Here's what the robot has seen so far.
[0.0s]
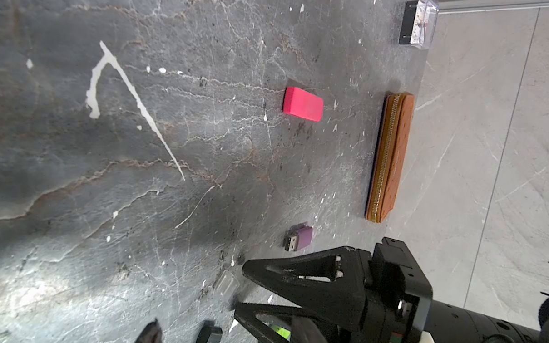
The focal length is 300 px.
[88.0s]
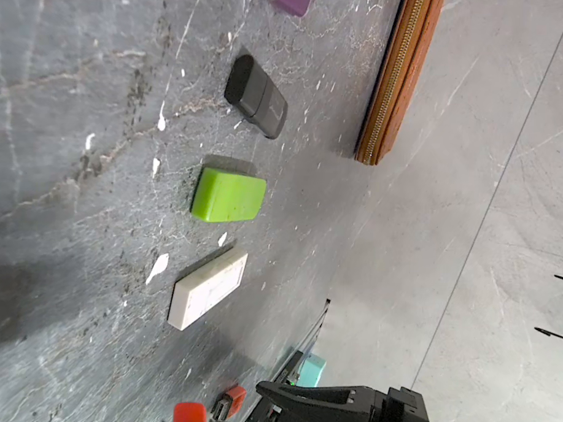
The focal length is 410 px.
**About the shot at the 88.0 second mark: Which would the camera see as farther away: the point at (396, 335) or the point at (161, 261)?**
the point at (396, 335)

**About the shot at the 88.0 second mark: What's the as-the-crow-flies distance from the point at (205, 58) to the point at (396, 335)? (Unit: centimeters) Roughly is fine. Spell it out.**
seventy-six centimetres

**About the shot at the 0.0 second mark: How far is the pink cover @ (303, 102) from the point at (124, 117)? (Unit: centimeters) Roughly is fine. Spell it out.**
fourteen centimetres

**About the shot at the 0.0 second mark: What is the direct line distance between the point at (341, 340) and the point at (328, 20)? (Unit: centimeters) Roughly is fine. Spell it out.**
twenty-two centimetres

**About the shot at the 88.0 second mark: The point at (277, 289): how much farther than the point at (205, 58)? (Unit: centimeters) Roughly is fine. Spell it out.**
twenty-two centimetres

